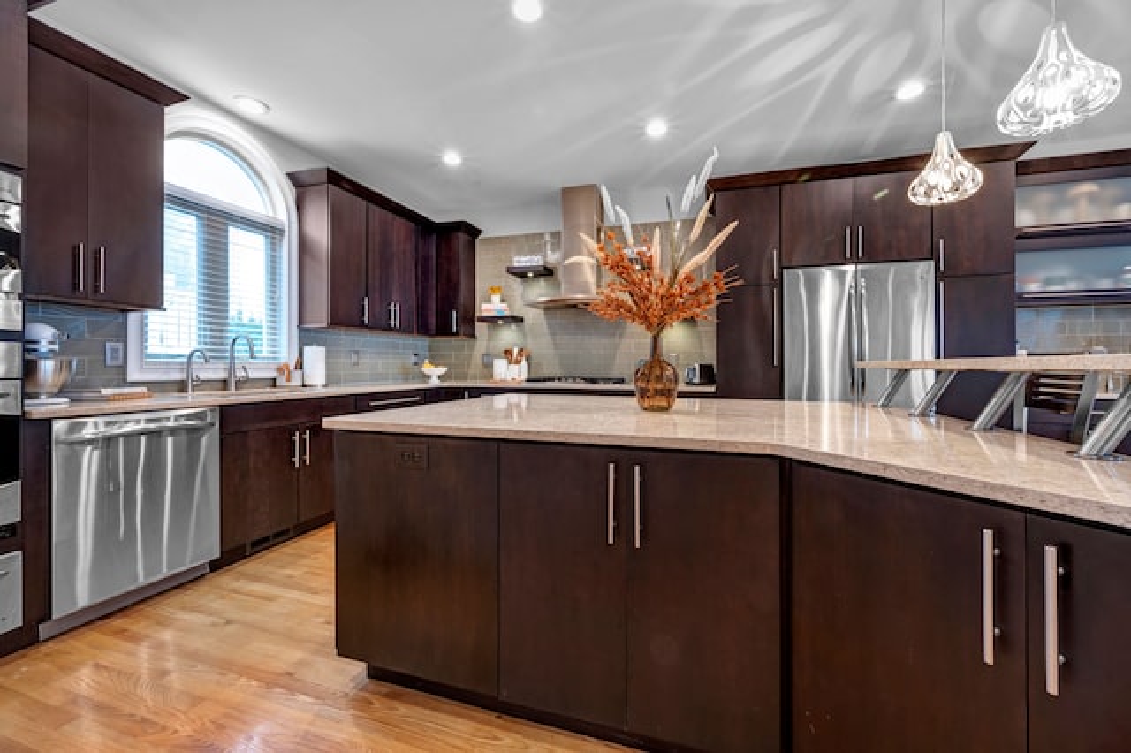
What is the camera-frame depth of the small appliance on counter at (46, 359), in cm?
212.9
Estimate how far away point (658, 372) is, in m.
1.883
